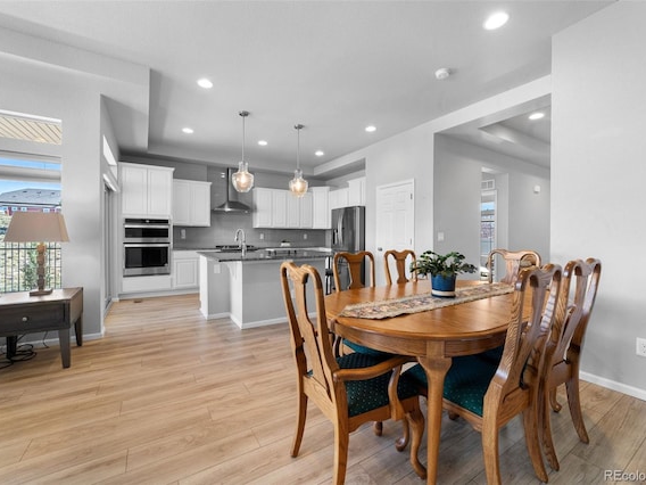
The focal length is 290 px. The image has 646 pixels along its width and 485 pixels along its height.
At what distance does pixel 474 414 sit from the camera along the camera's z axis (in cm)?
127

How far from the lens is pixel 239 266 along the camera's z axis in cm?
362

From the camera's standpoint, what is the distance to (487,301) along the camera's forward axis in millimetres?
1833

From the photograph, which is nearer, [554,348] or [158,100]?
[554,348]

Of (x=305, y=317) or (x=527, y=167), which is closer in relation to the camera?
(x=305, y=317)

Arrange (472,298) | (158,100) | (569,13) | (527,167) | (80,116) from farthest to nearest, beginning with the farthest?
(527,167) → (158,100) → (80,116) → (569,13) → (472,298)

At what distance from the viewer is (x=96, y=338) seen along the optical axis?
10.2 ft

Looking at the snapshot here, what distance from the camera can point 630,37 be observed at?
7.18 ft

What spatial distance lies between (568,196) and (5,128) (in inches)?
207

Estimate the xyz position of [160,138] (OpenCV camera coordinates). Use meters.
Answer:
(-2.80, -1.79, 4.97)

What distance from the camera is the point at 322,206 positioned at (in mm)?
7183

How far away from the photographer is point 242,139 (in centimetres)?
506

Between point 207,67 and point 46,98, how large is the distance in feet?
5.31

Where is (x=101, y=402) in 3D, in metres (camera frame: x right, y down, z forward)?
(-1.53, 1.10, 1.98)

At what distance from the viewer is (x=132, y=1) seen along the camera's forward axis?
2.07 m

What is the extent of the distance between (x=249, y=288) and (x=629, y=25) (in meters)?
4.05

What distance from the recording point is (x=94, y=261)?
3063mm

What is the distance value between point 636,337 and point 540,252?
17.3 feet

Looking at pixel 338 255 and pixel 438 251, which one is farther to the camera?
pixel 438 251

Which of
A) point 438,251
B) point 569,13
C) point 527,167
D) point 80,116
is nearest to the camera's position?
point 569,13

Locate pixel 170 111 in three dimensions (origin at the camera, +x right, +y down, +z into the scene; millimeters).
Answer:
(-2064, -1765, 3892)

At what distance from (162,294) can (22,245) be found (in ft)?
7.49

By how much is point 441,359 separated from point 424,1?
7.87ft
